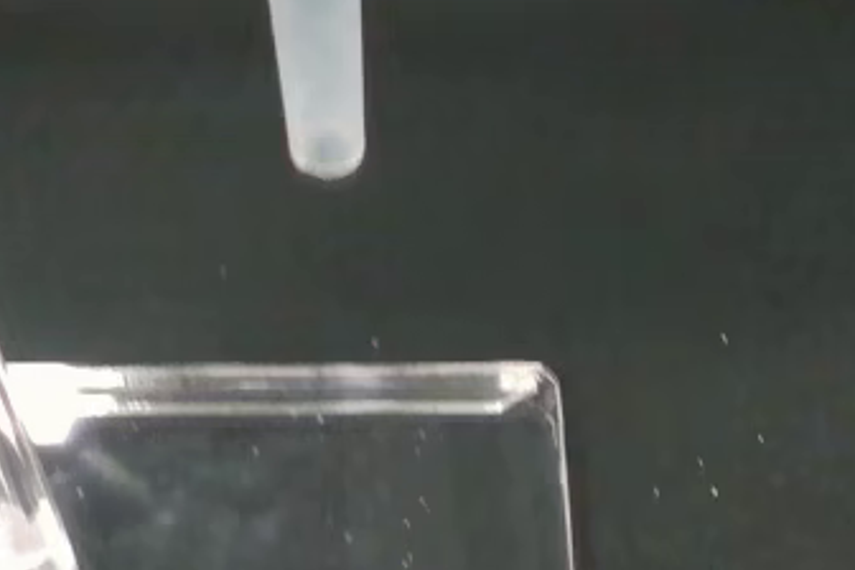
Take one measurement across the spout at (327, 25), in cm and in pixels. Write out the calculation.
Actual size ≈ 1.0 cm
Opposite edges: (270, 27), (359, 24)
Apparent size = √((359 - 270)² + (27 - 24)²) = 89 px
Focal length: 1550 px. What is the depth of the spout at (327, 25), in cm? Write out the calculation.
Distance from the camera = focal length × actual size / apparent size = 1550 × 1.0 / 89 = 17.4 cm
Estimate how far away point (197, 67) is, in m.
0.37
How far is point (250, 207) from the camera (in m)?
0.35
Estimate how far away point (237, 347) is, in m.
0.33
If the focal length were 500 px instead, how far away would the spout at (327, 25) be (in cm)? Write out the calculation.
Distance from the camera = focal length × actual size / apparent size = 500 × 1.0 / 89 = 5.6 cm
